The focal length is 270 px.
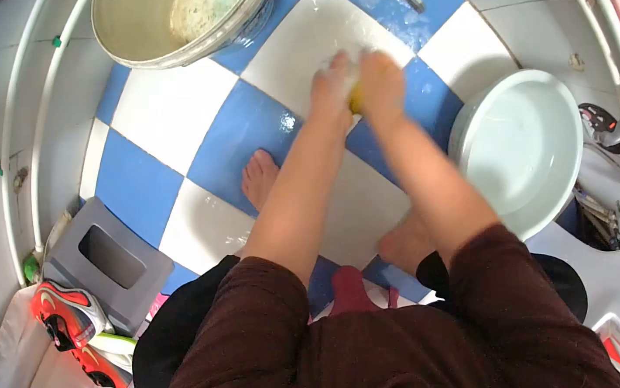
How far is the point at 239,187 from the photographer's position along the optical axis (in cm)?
56.6

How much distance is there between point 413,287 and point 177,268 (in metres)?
0.686

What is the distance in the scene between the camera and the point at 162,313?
316 millimetres

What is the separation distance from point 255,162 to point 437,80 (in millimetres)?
413

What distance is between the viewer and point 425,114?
0.515 metres

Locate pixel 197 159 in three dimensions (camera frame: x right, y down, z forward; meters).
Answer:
(-0.247, -0.077, 0.552)

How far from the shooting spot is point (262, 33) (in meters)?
0.440

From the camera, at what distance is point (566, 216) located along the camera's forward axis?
0.551m

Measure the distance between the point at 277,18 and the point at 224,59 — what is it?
0.419 ft

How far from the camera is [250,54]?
0.462 meters

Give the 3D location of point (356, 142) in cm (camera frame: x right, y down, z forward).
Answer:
(9.1, -10.3, 52.4)

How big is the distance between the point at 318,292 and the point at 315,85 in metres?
0.490

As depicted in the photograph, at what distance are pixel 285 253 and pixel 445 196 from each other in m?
0.206

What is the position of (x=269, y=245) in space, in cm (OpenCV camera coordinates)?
(-5.0, 6.2, 32.3)

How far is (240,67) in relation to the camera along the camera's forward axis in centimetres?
47.5

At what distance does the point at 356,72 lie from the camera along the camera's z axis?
333 mm

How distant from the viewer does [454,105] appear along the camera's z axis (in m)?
0.504
